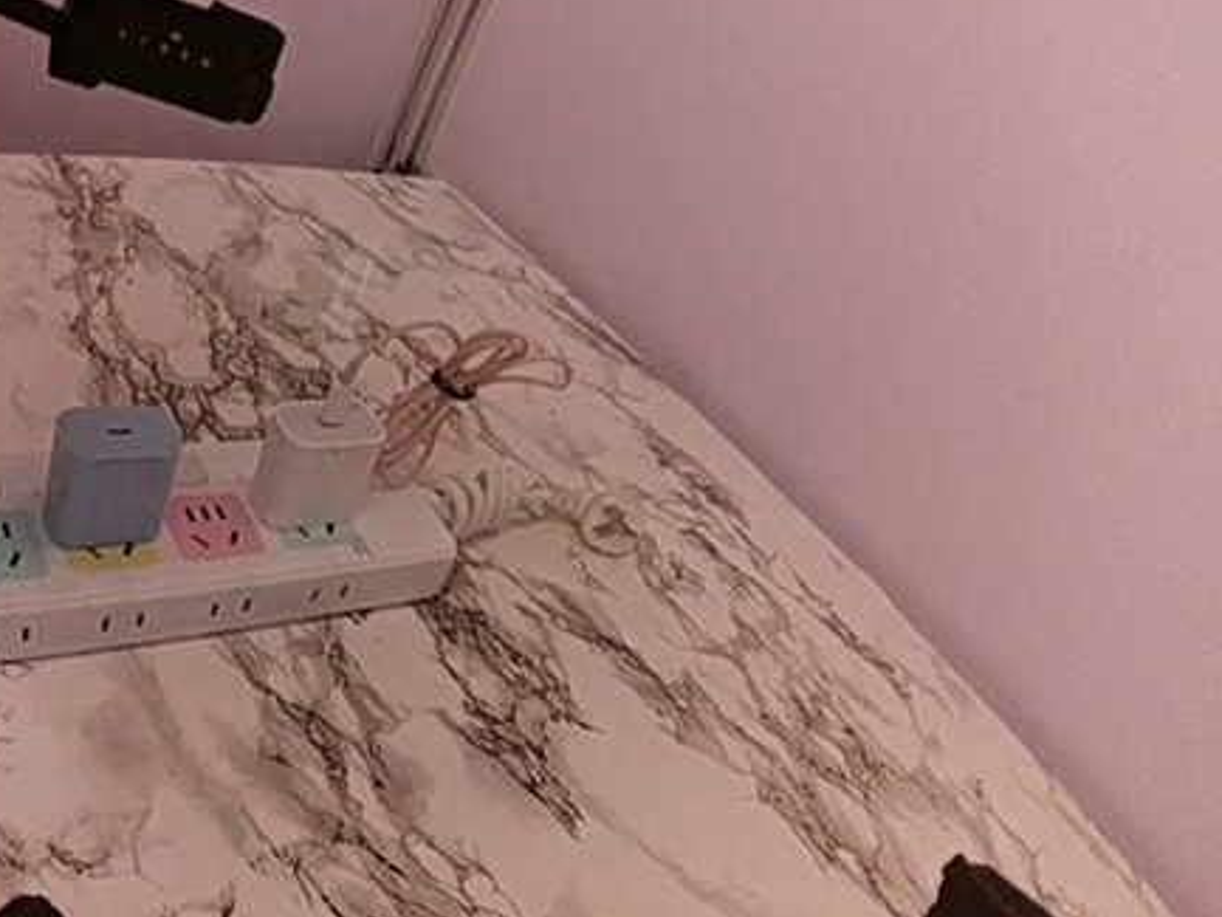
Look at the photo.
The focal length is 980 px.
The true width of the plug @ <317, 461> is 4.2 centimetres.
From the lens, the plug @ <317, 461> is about 35.7 centimetres away.
